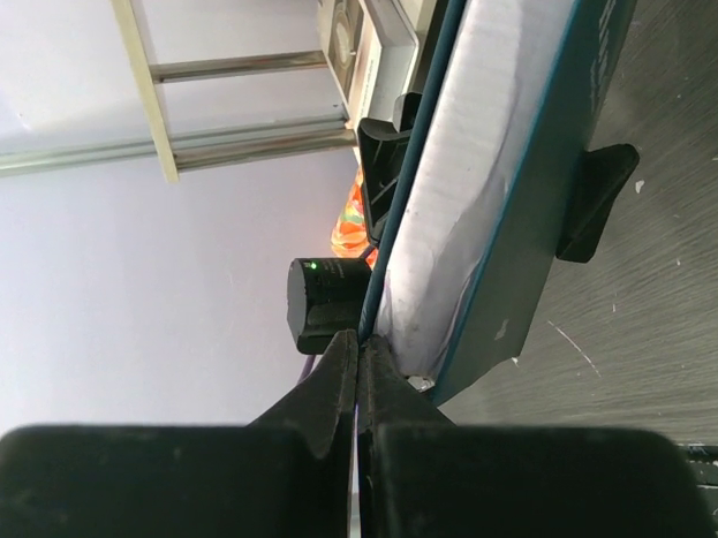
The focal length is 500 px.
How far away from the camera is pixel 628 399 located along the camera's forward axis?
420 millimetres

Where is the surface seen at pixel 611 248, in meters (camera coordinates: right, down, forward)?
(0.208, -0.017, 0.406)

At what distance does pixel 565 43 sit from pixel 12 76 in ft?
2.978

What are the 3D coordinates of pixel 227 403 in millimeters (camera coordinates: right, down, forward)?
(-231, 238, 877)

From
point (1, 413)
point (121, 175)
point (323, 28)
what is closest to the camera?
point (323, 28)

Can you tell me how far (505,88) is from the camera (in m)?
0.131

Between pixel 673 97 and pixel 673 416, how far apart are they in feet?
0.776

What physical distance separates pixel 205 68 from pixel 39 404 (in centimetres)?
61.5

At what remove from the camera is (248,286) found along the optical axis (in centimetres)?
95.0

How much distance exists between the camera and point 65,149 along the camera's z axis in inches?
37.70

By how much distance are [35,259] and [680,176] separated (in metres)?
0.986

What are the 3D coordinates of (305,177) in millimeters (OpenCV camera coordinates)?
(-109, -189, 1044)

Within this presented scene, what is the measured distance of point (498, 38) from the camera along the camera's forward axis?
0.130 m

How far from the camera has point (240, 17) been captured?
0.795 metres

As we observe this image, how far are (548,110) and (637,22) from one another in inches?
10.80

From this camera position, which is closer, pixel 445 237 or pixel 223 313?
pixel 445 237

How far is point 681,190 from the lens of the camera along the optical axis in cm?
33.4

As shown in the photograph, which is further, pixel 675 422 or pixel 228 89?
pixel 228 89

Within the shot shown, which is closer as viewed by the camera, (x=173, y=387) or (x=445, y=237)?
(x=445, y=237)

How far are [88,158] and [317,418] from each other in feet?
3.479

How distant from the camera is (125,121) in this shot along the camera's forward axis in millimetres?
949

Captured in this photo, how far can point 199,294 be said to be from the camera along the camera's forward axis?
0.929 metres

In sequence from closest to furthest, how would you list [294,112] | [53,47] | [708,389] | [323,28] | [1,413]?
[708,389], [323,28], [53,47], [1,413], [294,112]
